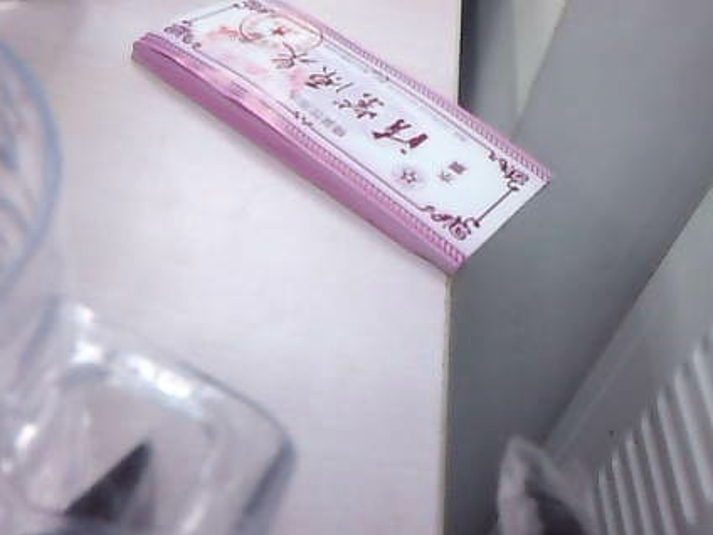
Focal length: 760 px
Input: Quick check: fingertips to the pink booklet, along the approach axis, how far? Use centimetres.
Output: 14.8
